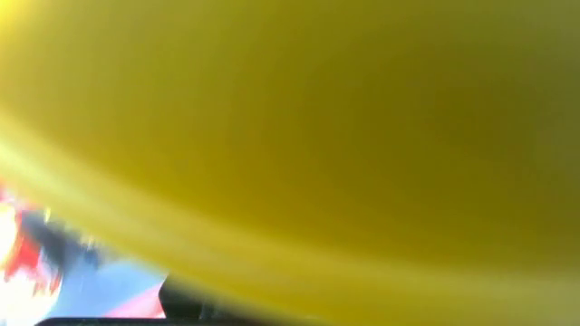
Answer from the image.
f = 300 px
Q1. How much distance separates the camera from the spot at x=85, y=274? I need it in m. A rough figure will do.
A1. 0.35 m

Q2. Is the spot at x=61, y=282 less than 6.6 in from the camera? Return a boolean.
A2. false

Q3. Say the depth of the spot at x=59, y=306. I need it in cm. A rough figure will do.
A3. 32 cm

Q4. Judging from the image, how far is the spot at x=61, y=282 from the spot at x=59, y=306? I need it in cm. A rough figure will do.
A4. 3 cm

